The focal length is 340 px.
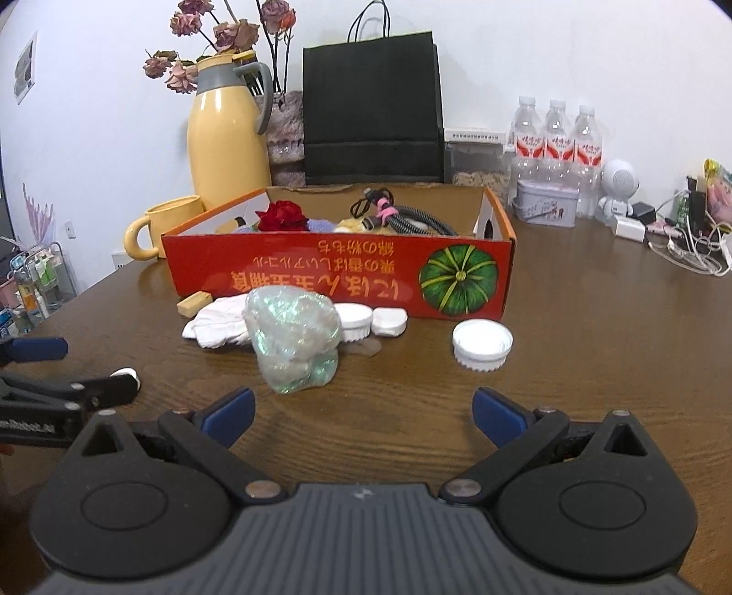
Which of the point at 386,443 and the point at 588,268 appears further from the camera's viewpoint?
the point at 588,268

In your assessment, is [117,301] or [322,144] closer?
[117,301]

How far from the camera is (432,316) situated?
0.891 ft

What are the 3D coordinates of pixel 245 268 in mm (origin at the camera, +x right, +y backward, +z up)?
(-107, -292, 34)

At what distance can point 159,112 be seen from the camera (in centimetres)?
75.0

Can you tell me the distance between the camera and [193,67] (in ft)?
1.54

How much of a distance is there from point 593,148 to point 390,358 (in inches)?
23.02

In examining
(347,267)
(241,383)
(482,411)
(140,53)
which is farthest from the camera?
(140,53)

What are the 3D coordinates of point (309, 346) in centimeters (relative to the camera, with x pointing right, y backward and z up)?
(-3.2, -19.5, -2.3)

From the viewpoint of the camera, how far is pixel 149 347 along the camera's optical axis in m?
0.26

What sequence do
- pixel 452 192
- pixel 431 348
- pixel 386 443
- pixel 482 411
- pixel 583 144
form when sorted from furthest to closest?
1. pixel 583 144
2. pixel 452 192
3. pixel 431 348
4. pixel 386 443
5. pixel 482 411

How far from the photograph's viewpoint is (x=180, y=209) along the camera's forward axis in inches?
17.37

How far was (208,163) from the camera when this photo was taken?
0.48 meters

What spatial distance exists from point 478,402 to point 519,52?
689 mm

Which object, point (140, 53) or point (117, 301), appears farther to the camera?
point (140, 53)

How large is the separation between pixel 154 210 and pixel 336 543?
581 millimetres

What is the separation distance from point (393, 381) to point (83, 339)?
0.33m

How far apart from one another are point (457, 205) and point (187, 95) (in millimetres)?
795

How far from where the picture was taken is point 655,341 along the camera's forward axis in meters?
0.22

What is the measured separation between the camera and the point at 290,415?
19.2cm

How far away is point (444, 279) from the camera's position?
25.2cm

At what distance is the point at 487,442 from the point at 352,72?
607mm

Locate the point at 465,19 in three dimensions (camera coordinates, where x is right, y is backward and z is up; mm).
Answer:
(197, -475, 566)
